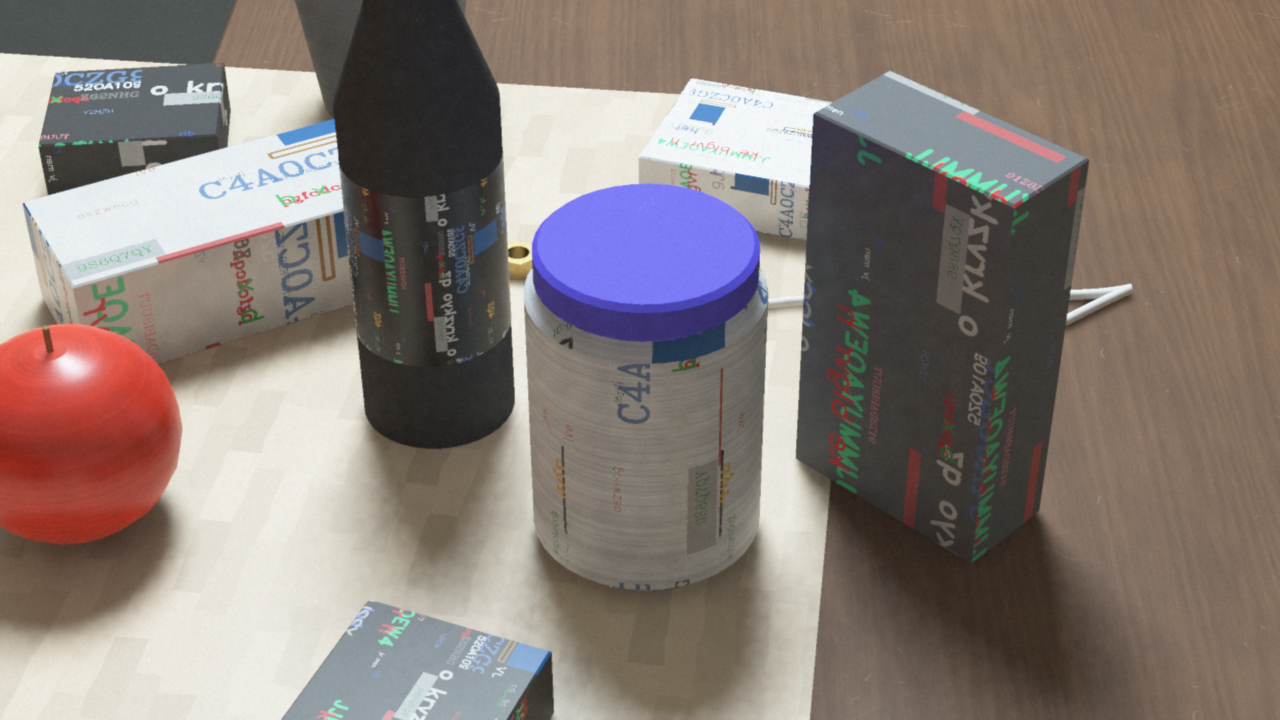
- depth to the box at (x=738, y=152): 37.1 in
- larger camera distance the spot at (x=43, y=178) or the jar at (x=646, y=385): the spot at (x=43, y=178)
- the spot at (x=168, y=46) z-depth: 106.1 in
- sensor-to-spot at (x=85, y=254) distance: 33.3 in
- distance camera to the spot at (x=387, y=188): 29.7 in
